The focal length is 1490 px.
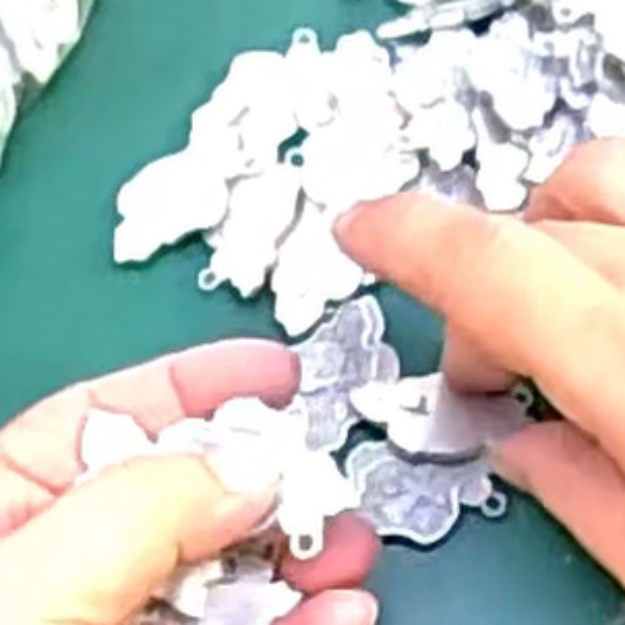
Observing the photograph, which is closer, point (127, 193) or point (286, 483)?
point (286, 483)

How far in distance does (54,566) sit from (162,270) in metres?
0.117

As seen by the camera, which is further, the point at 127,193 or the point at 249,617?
the point at 127,193

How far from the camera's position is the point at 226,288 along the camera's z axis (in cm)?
33.3

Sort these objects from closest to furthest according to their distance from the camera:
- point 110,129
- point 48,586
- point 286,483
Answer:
1. point 48,586
2. point 286,483
3. point 110,129

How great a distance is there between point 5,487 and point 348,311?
0.093 meters

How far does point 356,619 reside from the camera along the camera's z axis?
0.261m

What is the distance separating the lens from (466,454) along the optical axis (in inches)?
12.21

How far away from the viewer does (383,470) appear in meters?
0.310

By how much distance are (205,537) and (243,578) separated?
0.108 ft

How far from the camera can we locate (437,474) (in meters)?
0.310

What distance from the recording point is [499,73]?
0.335m

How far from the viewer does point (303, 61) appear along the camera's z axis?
35.6cm

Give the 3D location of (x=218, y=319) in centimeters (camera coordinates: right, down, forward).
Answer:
(-2.1, 0.2, 33.3)

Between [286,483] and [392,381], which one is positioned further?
[392,381]

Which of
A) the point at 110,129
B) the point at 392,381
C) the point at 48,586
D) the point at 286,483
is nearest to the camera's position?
the point at 48,586

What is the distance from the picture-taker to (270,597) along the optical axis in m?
0.274

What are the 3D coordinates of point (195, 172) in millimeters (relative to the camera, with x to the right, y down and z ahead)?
(-27, -32, 345)

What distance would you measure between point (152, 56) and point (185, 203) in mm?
41

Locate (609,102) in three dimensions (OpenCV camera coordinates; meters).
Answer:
(0.064, -0.045, 0.326)

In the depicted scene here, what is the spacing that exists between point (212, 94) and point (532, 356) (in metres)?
0.135

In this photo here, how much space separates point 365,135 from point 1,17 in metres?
0.088

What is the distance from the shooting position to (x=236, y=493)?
0.248m
